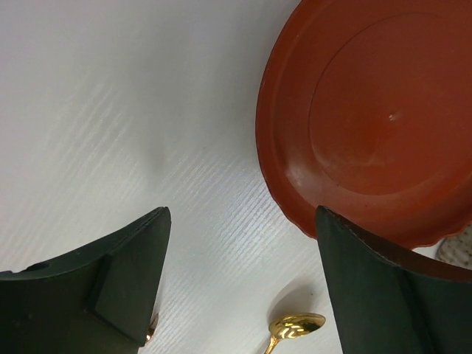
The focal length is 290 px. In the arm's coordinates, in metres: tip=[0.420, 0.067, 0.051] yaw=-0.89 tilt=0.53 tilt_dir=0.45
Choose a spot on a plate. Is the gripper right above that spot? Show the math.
Plate: at (364, 119)
Spot straight below the gripper: (235, 190)
Offset right in the image ≈ 0.077 m
Offset up in the image ≈ 0.042 m
Image right, in the arm's axes = (cos(yaw), sin(yaw)) = (cos(-0.89), sin(-0.89)) = (0.629, -0.777)
Image up, in the arm's axes = (-sin(yaw), cos(yaw)) = (0.777, 0.629)
Move = offset right * image right + offset up * image up = 0.077 * (0.629, -0.777) + 0.042 * (0.777, 0.629) = (0.081, -0.033) m
Target = tip + move = (0.420, 0.067) + (0.081, -0.033) = (0.501, 0.034) m
Length of the move = sqrt(0.081^2 + (-0.033)^2) = 0.087 m
Lined up (within 0.02 m)? 0.087 >= 0.02, so no
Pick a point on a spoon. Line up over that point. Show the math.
Spoon: at (292, 326)
Spot straight below the gripper: (235, 190)
Offset right in the image ≈ 0.040 m
Offset up in the image ≈ -0.107 m
Image right, in the arm's axes = (cos(yaw), sin(yaw)) = (cos(-0.89), sin(-0.89)) = (0.629, -0.777)
Image up, in the arm's axes = (-sin(yaw), cos(yaw)) = (0.777, 0.629)
Move = offset right * image right + offset up * image up = 0.040 * (0.629, -0.777) + (-0.107) * (0.777, 0.629) = (-0.058, -0.098) m
Target = tip + move = (0.420, 0.067) + (-0.058, -0.098) = (0.362, -0.031) m
Length of the move = sqrt((-0.058)^2 + (-0.098)^2) = 0.114 m
Lined up already (within 0.02 m)? 0.114 >= 0.02, so no
